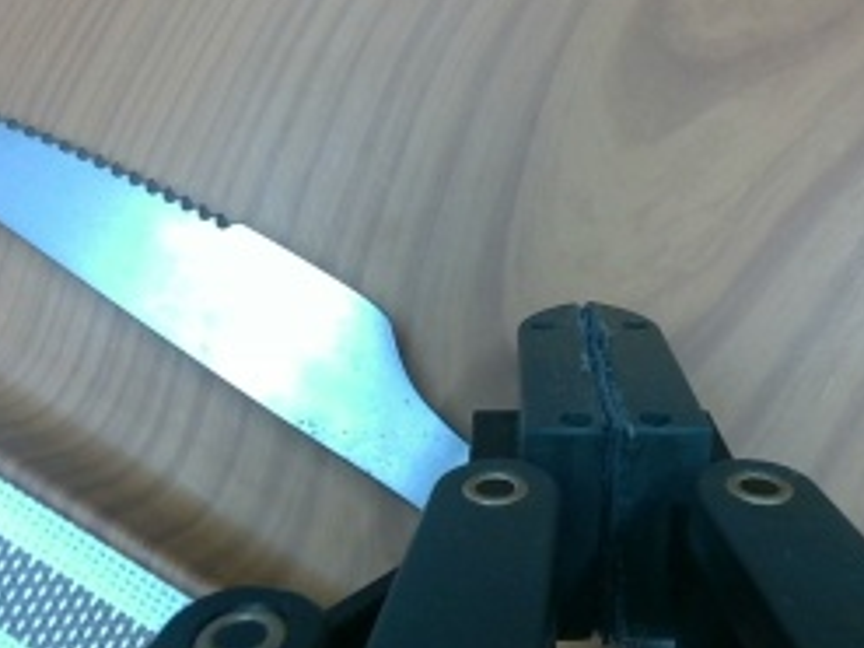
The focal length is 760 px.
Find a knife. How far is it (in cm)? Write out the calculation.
Pixel: (267, 320)
Opposite edges: (111, 300), (179, 198)
Size in pixels = √((179 - 111)² + (300 - 198)²) = 123 px
Actual size ≈ 1.8 cm
Depth = focal length · actual size / size in pixels = 760 · 1.8 / 123 = 11.1 cm
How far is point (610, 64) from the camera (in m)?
0.117
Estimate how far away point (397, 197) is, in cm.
11.5
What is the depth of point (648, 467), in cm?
7.9
